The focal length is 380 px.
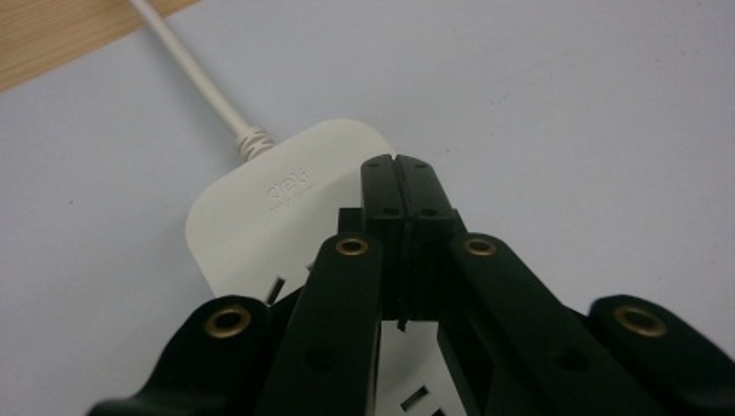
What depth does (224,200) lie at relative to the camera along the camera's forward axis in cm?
11.4

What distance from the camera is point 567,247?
0.143 meters

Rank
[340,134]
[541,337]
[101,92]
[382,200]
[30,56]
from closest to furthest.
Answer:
1. [541,337]
2. [382,200]
3. [340,134]
4. [101,92]
5. [30,56]

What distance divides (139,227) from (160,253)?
14 mm

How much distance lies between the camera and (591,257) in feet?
0.466

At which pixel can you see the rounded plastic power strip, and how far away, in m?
(260, 215), 0.113 m

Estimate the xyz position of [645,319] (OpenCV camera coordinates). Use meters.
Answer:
(0.046, 0.018, 0.062)

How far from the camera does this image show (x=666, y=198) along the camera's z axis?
0.152 m

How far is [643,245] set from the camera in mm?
144

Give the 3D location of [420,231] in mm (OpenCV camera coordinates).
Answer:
(12, 5, 83)

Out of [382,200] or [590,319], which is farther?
[382,200]

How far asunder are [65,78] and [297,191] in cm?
13.7

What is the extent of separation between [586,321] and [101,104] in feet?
0.639

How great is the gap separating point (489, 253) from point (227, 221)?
0.075 m

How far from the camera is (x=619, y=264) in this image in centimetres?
14.1

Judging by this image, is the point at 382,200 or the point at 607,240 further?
the point at 607,240

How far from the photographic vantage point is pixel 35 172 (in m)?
0.151

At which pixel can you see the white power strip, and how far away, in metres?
(286, 196), 0.115 metres

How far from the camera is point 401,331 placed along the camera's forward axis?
87 millimetres
